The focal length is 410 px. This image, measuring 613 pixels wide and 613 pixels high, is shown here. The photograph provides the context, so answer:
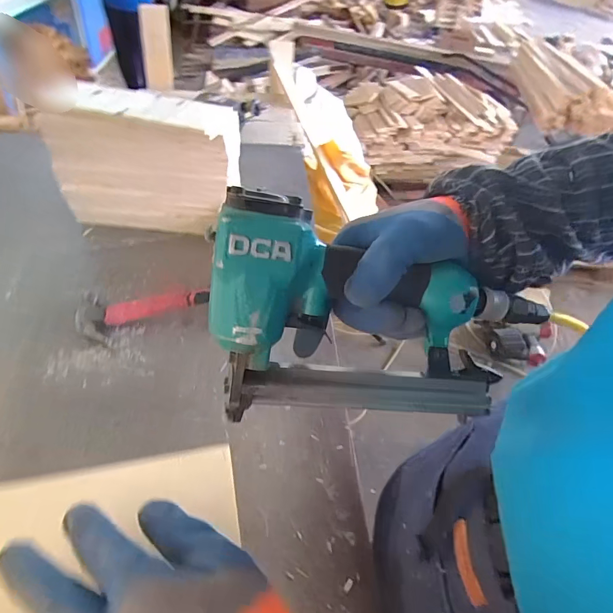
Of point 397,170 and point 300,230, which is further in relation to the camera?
point 397,170

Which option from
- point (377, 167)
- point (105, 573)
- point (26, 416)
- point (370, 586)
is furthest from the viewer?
point (377, 167)

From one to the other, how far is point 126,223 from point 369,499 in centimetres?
109.6

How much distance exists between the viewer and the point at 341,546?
498mm

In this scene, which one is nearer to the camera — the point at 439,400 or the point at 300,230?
the point at 300,230

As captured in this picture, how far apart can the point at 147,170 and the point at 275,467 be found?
62.3 cm

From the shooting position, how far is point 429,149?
8.245ft

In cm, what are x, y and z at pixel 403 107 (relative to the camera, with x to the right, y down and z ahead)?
(59.4, -122.5, 255.2)

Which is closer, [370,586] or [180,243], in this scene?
[370,586]

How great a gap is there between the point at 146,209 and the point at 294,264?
0.72 m

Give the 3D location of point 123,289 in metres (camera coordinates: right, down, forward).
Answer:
(-0.340, -0.031, 0.772)

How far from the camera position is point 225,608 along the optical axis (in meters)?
0.22

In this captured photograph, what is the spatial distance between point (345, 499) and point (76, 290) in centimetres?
58.1

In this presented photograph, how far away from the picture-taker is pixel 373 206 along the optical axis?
1.94 metres

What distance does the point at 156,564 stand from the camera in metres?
0.23

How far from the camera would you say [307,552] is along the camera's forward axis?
485mm

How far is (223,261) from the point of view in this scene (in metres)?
0.26

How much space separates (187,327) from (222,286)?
1.512ft

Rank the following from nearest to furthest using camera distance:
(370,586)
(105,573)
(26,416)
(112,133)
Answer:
(105,573)
(370,586)
(26,416)
(112,133)

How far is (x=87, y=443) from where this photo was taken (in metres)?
0.55

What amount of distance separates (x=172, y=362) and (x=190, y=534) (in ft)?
1.37

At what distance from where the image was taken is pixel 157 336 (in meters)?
0.69

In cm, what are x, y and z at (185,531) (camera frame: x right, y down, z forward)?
(-7.6, 14.2, 26.1)
